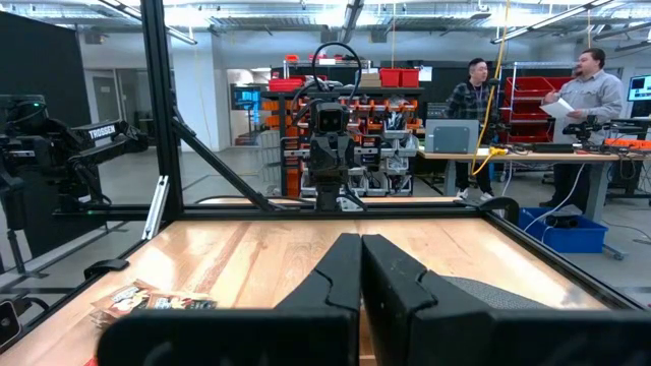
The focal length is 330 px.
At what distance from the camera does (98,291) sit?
47.0cm

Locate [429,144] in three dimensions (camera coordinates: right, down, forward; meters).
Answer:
(0.686, -0.269, 2.209)

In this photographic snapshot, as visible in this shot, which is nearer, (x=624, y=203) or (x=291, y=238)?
(x=291, y=238)

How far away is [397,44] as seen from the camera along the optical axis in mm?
4473

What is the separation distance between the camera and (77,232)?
259.0cm

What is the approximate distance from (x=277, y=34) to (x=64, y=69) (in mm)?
2877

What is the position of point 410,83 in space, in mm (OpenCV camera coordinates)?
(525, -636, 2078)

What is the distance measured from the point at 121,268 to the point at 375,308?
575 millimetres

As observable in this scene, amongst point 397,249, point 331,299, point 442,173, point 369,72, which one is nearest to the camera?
point 331,299

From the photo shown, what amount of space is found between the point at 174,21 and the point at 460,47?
12.702 ft

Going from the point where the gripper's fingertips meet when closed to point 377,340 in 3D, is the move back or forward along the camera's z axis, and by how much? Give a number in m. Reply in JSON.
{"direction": "back", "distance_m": 0.027}

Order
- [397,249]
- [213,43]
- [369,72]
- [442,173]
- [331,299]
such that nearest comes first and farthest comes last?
[331,299] → [397,249] → [369,72] → [442,173] → [213,43]

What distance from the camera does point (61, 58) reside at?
232.7cm

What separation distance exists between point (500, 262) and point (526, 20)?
4808 mm

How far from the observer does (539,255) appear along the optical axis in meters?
0.57

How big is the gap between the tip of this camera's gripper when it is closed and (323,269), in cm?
3.5

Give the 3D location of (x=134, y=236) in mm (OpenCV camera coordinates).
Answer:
(-1600, 427, 2742)

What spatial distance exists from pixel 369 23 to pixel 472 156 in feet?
9.93

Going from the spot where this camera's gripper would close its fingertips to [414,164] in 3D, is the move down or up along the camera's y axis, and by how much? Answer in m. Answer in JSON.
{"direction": "up", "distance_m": 0.169}

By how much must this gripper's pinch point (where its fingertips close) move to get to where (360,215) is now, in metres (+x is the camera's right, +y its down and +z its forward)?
(0.067, 0.050, 0.651)

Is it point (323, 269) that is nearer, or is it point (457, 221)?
point (323, 269)

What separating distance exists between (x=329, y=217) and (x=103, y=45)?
16.395ft

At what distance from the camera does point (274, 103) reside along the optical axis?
8.919 feet

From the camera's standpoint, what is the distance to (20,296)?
391mm

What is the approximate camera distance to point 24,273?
211.8 cm

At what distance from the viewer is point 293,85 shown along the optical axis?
2561 millimetres

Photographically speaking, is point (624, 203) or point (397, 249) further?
point (624, 203)
